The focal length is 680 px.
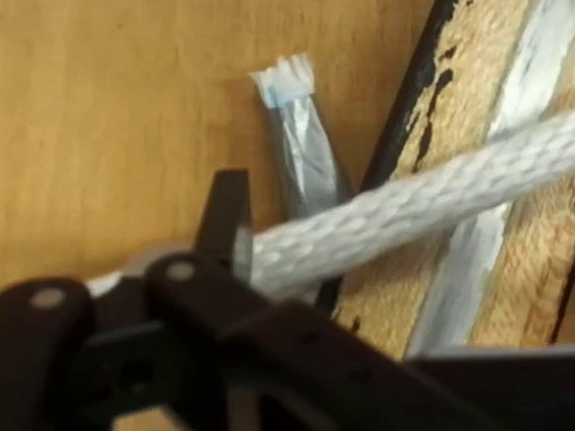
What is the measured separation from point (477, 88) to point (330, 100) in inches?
1.92

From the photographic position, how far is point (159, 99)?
20.0 cm

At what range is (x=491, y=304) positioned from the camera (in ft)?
0.569

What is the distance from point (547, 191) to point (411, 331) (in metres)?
0.052

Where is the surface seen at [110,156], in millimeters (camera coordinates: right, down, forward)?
(-50, -17, 196)

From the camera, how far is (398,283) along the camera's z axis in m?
0.170

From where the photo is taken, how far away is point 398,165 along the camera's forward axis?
0.564 feet

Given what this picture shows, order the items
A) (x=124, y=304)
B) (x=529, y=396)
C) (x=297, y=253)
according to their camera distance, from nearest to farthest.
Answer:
(x=529, y=396) → (x=124, y=304) → (x=297, y=253)

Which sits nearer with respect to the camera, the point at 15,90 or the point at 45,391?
the point at 45,391

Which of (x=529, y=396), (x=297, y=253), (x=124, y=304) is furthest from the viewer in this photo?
(x=297, y=253)

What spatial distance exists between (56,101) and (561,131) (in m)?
0.137

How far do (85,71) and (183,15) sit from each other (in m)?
0.033

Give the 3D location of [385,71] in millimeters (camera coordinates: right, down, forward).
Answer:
(31, -45, 210)

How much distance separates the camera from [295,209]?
0.188m

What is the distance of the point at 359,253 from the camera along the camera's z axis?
0.164 m

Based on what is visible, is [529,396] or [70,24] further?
[70,24]

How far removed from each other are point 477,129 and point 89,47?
0.112 metres

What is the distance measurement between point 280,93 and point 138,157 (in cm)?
4.4

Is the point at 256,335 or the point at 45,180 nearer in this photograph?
the point at 256,335

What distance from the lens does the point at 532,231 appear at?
0.176m

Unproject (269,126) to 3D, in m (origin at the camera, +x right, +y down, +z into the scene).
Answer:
(-0.005, -0.026, 0.198)

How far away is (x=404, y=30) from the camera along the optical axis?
0.695 ft

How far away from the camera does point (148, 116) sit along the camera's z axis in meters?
0.199
